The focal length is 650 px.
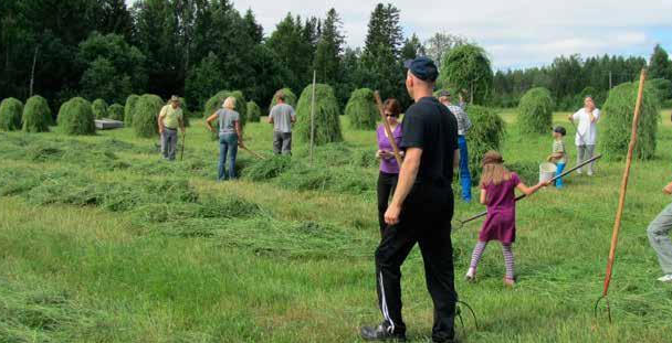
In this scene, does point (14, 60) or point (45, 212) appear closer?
point (45, 212)

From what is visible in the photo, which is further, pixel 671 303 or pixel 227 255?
pixel 227 255

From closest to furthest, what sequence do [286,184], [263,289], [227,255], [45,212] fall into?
[263,289]
[227,255]
[45,212]
[286,184]

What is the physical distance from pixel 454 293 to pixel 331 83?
67966 mm

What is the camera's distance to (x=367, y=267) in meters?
6.34

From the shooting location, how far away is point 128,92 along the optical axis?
50.9m

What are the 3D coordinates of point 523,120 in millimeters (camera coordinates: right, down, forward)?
(7747, -2104, 26557)

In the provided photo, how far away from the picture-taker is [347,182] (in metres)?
11.4

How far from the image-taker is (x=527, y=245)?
7.26m

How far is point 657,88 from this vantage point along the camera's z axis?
63.8 ft

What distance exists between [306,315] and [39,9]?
56846 millimetres

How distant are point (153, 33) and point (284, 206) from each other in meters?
57.3

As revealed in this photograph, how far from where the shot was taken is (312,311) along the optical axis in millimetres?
4982

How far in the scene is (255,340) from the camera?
4.38m

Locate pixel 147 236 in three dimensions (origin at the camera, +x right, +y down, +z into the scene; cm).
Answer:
(-213, 74, 754)

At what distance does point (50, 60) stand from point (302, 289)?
5058cm

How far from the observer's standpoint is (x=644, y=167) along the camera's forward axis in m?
15.3

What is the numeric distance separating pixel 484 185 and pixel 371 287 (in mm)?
1438

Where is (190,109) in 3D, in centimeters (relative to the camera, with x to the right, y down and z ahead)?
(-1354, -579, 6194)

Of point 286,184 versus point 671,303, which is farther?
point 286,184

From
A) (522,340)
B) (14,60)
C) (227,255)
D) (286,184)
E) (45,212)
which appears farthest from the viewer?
(14,60)

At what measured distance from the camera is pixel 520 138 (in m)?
25.5

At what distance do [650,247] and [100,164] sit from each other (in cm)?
1149
